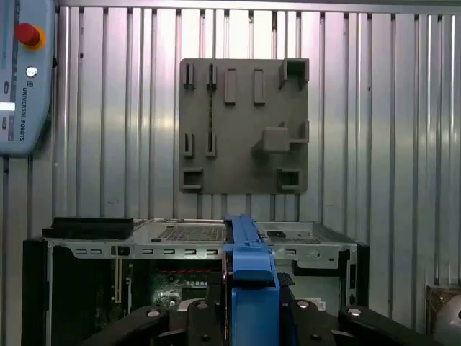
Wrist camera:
with the grey holder plate located at (243, 122) as reference, is the blue carrier bracket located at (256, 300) up or down in the image
Answer: down
Is the grey holder plate located at (243, 122) closer to the camera than the blue carrier bracket? Answer closer if so, farther if not.
Answer: farther
Is the grey holder plate located at (243, 122) too wide to fit between gripper fingers opened all the way to 120 millimetres? Return a boolean.
Answer: true
